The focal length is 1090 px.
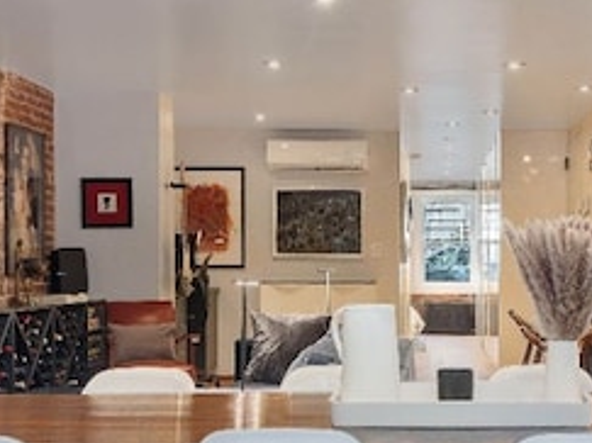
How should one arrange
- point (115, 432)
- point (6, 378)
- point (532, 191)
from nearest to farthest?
point (115, 432) < point (6, 378) < point (532, 191)

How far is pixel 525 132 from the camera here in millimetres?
10316

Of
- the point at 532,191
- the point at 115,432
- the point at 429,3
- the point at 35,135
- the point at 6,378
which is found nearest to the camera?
the point at 115,432

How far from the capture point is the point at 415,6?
5222 mm

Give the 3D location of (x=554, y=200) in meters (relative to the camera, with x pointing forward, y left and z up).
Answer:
(10.32, -2.49, 0.20)

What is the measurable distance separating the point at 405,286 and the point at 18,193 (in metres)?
3.86

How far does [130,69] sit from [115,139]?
3.53 ft

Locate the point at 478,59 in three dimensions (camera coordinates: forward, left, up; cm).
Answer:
(652, -110, 98)

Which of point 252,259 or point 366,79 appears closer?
point 366,79

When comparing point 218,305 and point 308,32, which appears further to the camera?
point 218,305

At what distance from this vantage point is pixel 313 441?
1.79 meters

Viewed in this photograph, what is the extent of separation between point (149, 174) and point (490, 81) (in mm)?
2595

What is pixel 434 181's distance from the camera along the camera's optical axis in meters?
10.6

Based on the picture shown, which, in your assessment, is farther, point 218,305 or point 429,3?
point 218,305

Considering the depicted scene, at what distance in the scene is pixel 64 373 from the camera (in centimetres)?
713

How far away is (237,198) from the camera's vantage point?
10.6 m

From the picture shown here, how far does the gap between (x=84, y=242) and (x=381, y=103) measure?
97.5 inches

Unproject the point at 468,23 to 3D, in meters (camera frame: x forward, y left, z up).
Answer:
(5.52, -0.88, 1.01)

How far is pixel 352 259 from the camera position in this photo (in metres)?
10.5

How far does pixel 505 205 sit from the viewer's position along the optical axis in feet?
34.0

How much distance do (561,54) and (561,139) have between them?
159 inches

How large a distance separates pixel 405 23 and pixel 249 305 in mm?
5250

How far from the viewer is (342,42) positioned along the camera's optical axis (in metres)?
6.21
